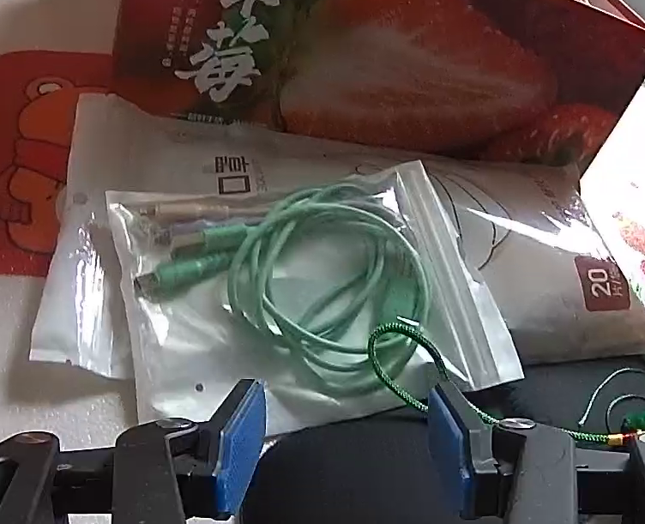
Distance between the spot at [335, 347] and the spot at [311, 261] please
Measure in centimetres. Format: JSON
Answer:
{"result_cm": 4.1}
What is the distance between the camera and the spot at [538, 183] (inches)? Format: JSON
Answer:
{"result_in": 13.6}
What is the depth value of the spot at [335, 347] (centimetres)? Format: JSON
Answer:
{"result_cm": 24.1}
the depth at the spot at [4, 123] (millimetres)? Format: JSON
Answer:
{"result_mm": 299}
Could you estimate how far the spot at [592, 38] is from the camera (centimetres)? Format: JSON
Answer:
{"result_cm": 32.3}
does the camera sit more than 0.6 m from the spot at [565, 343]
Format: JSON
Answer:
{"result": false}
